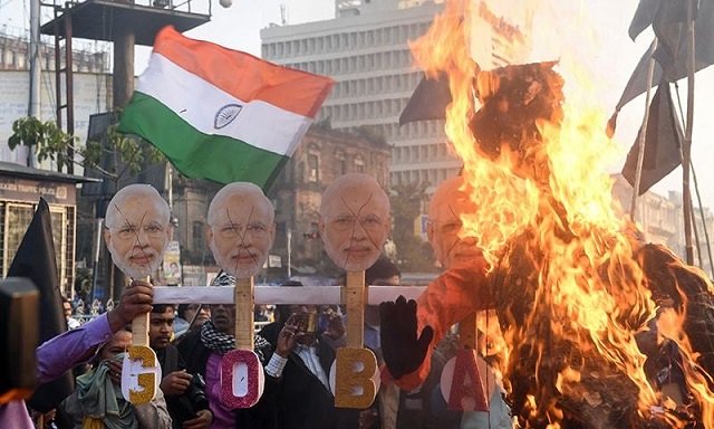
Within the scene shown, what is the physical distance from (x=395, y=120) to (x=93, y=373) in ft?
85.0

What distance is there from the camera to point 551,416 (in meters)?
3.45

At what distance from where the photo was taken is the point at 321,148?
32938 mm

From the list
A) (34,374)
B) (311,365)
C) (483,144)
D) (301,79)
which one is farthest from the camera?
(301,79)

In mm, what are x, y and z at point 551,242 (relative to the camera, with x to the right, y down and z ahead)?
(873, 128, 3686)

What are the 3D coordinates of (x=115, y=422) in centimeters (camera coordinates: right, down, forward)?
(-137, 118, 465)

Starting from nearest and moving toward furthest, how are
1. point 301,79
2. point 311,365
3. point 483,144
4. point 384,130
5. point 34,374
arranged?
point 34,374 → point 483,144 → point 311,365 → point 301,79 → point 384,130

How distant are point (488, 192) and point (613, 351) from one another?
1.02 metres

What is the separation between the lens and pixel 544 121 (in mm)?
3865

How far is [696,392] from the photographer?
349 centimetres

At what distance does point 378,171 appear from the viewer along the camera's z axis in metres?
29.3

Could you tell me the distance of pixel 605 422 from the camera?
3312 millimetres

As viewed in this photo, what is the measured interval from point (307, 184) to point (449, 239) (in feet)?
108

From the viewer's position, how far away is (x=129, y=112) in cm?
766

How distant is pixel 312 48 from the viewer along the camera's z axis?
67.4ft

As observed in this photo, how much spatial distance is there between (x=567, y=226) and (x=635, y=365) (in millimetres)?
670

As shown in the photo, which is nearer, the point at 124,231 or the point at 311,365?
the point at 124,231

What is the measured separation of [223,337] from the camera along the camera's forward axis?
5285mm

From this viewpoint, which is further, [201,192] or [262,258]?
[201,192]

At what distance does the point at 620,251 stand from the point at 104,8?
85.4 ft

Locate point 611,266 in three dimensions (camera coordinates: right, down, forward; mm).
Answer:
(1133, 231, 3652)

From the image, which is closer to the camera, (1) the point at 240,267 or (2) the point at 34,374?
(2) the point at 34,374

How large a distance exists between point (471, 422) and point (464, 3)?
254 cm
